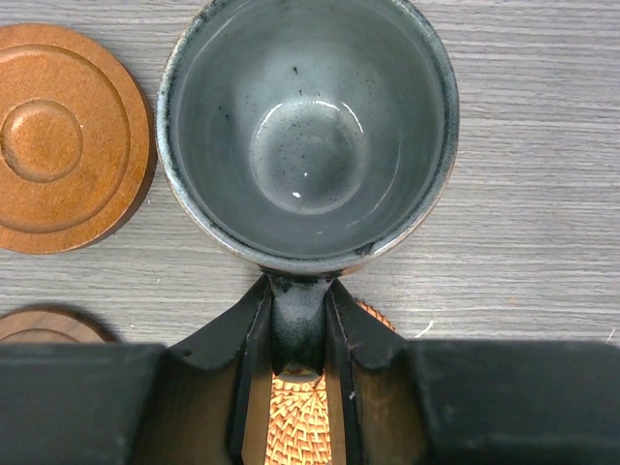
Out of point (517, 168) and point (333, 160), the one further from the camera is point (517, 168).
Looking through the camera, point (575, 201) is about 0.193 m away.
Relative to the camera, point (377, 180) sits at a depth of 0.120 m.
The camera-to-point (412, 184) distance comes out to 0.104 m.
